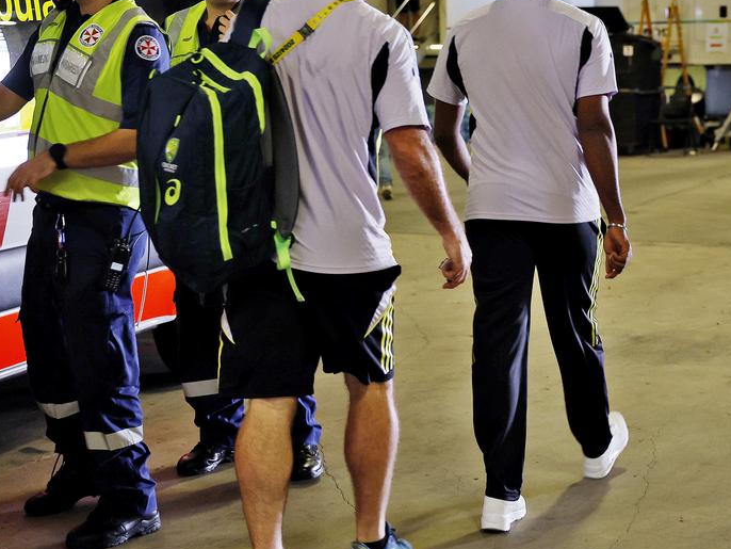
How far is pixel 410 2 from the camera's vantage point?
14926 millimetres

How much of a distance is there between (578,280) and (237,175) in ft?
3.63

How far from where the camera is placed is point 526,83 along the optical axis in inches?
136

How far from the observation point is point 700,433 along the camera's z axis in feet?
14.3

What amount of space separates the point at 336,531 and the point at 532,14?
1386mm

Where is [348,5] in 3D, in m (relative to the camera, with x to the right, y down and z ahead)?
(-0.03, -0.57, 2.94)

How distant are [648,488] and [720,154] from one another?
32.5ft

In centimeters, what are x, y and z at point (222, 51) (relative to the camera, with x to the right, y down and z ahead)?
(-30, -46, 286)

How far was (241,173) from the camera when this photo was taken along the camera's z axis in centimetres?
281

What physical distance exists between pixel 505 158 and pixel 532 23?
13.3 inches

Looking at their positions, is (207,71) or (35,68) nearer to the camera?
(207,71)

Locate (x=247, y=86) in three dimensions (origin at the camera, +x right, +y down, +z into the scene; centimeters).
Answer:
(-24, -38, 281)

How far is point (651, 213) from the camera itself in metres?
9.13

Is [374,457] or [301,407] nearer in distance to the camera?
[374,457]

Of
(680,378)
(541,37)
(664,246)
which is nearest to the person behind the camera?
(541,37)

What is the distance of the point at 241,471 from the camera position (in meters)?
2.95

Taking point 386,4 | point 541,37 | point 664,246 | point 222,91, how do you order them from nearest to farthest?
1. point 222,91
2. point 541,37
3. point 664,246
4. point 386,4

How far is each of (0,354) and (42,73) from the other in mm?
860

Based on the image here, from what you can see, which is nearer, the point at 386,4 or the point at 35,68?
the point at 35,68

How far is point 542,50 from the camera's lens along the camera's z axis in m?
3.42

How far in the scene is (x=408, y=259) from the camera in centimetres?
759

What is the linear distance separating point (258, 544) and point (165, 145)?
869 millimetres

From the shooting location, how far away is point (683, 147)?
44.9ft
